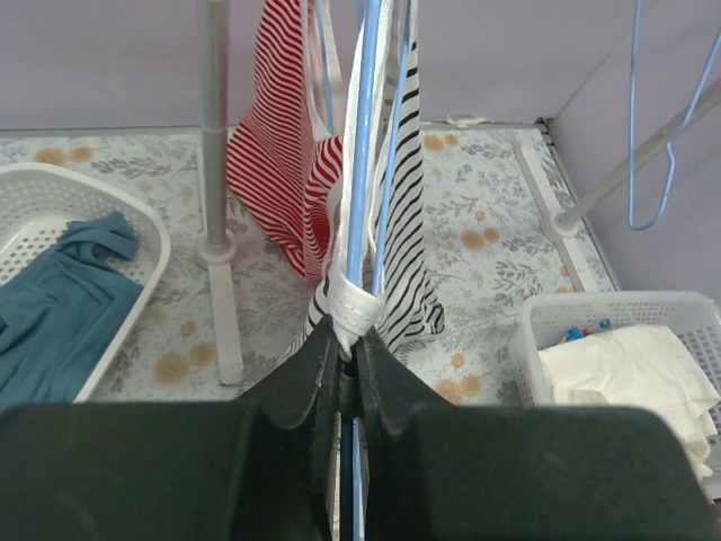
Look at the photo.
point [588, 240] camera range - 31.6 in
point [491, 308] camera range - 27.2 in
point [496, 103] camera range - 33.5 in
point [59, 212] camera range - 22.4 in
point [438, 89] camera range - 30.8 in
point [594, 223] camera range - 33.7 in
